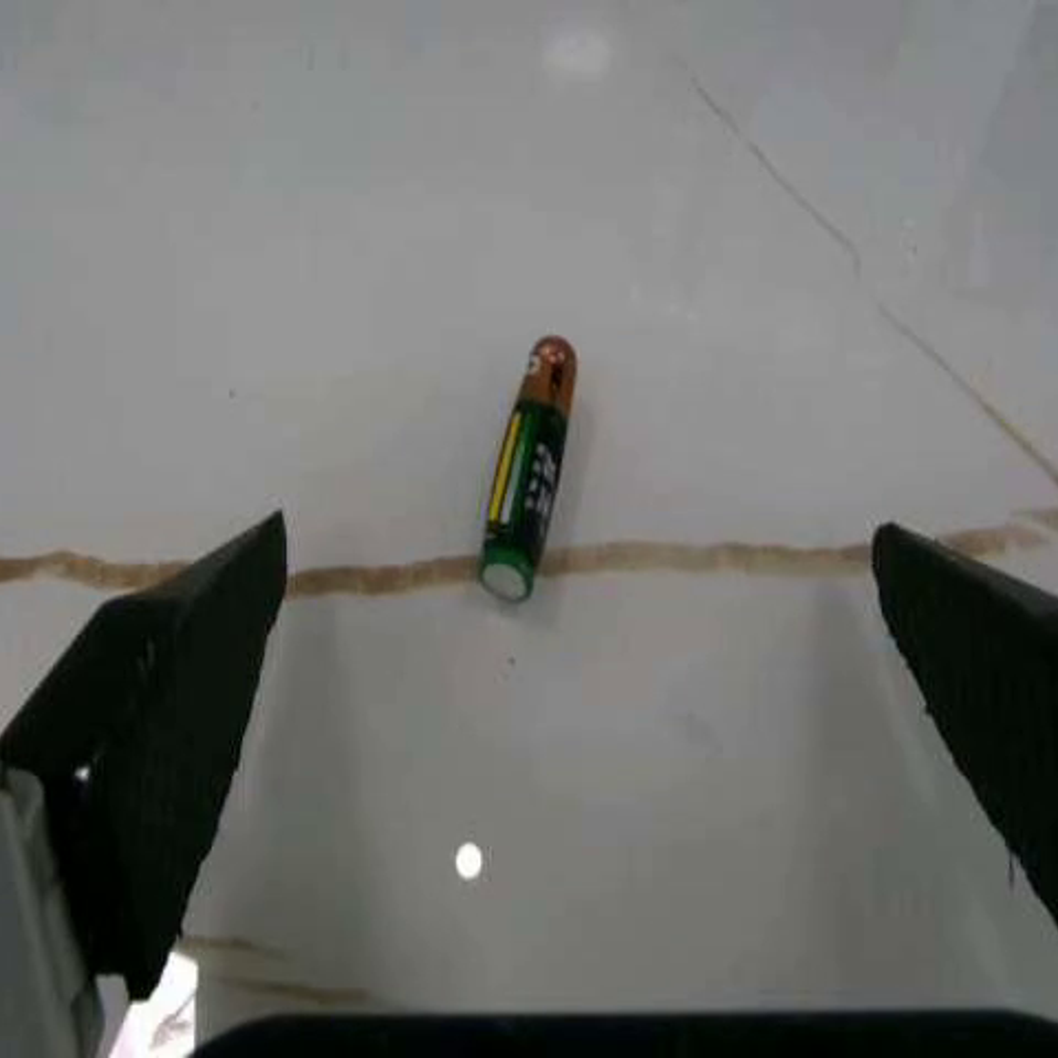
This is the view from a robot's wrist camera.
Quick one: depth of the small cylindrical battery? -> 127 mm
